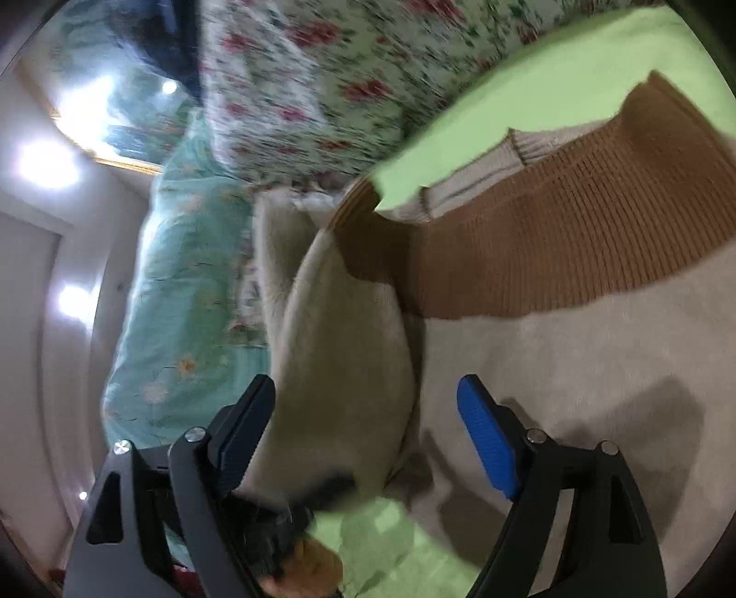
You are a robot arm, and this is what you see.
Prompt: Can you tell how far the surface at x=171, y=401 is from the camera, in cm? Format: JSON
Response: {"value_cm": 55}

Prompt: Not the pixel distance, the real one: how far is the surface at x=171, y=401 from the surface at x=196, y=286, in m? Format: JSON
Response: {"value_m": 0.29}

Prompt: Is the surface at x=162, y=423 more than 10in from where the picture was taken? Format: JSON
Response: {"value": true}

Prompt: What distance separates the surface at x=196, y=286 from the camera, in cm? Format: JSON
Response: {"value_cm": 58}

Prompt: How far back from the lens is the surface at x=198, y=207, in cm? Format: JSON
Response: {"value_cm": 56}

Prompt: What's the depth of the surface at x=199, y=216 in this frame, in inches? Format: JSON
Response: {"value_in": 22}

